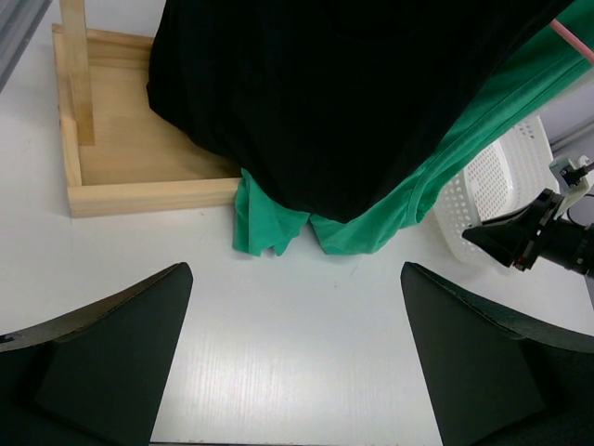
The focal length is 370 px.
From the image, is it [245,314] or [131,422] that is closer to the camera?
[131,422]

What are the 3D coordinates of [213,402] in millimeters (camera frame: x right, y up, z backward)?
(-96, -195, -407)

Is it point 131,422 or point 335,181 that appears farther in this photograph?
point 335,181

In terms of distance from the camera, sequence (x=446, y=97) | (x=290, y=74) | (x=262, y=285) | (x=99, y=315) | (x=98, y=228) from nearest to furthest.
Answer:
(x=99, y=315) → (x=446, y=97) → (x=290, y=74) → (x=98, y=228) → (x=262, y=285)

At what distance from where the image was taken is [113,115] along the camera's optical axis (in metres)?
0.480

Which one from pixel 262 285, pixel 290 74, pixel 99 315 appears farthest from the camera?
pixel 262 285

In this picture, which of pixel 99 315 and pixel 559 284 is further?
pixel 559 284

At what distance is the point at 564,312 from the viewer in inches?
28.69

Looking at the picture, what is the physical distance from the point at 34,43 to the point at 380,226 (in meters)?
0.511

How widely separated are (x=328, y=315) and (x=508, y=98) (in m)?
0.336

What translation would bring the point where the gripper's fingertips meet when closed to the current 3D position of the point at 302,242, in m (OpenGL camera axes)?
(0.006, -0.003, -0.380)

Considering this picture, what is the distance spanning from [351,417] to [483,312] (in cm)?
43.5

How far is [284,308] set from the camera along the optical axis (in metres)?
0.482

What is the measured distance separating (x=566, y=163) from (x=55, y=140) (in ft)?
2.015

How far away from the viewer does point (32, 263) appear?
38.2 centimetres

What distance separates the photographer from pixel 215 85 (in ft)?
1.333

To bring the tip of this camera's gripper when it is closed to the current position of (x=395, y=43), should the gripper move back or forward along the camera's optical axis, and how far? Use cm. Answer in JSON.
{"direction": "forward", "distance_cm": 13.6}

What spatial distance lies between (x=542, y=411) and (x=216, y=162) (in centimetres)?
49.4

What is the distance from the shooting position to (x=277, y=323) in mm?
470

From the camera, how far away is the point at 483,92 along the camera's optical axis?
301mm

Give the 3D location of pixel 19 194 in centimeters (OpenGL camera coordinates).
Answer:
(-31.1, 3.8, -40.1)

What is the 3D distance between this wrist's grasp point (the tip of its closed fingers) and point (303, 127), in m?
0.248

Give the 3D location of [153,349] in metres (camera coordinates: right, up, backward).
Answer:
(-0.046, -0.038, -0.113)

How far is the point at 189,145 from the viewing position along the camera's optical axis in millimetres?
508

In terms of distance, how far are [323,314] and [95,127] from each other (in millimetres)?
388

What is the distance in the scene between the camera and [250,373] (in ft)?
1.424

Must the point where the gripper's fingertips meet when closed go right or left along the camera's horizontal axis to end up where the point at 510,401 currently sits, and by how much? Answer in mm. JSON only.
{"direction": "right", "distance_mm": 45}
